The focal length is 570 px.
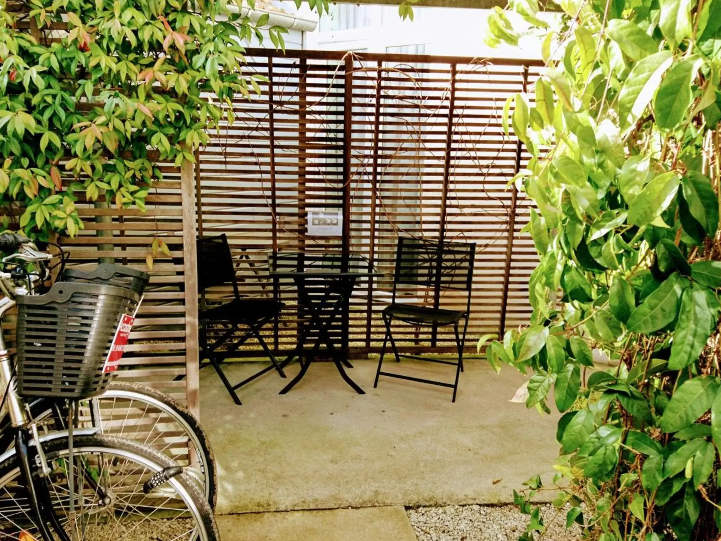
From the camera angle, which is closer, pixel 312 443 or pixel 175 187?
pixel 175 187

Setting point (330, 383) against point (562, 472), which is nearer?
point (562, 472)

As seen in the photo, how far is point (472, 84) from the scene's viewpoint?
15.8ft

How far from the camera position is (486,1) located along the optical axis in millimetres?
3665

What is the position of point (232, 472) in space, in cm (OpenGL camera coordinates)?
(-68, -108, -294)

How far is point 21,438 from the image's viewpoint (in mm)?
1557

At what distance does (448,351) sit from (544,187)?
412 centimetres

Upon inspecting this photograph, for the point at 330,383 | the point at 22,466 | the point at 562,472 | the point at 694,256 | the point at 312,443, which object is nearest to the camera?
the point at 694,256

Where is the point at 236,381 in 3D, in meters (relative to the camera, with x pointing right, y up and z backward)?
(-0.96, -0.86, -4.29)

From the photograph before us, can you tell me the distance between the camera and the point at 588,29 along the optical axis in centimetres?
96

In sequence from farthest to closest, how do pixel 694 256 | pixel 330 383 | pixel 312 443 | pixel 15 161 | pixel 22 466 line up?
pixel 330 383, pixel 312 443, pixel 15 161, pixel 22 466, pixel 694 256

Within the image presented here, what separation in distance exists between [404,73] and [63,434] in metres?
3.77

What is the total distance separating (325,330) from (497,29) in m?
3.30

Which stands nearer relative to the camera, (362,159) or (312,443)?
(312,443)

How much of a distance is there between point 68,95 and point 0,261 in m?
0.79

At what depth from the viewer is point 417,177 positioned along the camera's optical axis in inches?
209

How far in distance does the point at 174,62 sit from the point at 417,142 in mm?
2630

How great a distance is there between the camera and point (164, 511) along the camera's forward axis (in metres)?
2.53

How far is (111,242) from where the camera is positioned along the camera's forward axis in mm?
2341

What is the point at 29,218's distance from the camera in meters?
2.14

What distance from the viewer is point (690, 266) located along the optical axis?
924 millimetres

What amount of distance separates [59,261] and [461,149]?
3.25m

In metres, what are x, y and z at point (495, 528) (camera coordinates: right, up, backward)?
(0.61, -1.17, -2.59)
